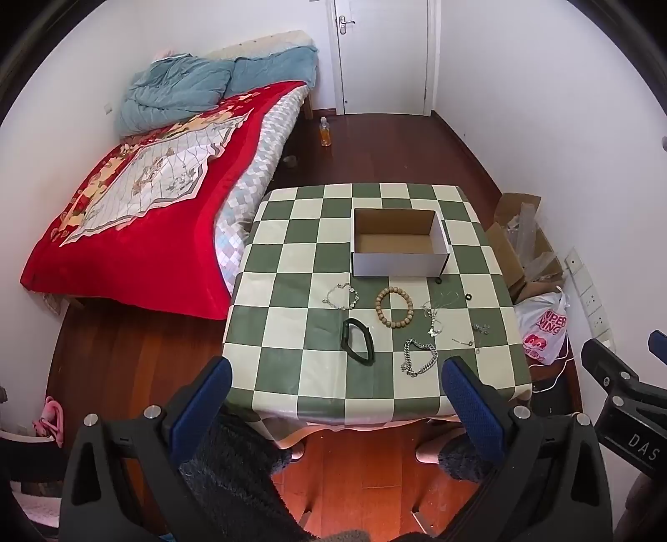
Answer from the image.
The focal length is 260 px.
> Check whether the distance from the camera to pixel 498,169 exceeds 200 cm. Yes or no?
no
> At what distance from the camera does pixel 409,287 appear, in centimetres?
48.1 cm
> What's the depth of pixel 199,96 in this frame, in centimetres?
130.4 cm
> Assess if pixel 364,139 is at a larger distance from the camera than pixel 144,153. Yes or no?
yes
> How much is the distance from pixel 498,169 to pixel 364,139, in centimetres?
104.4 cm
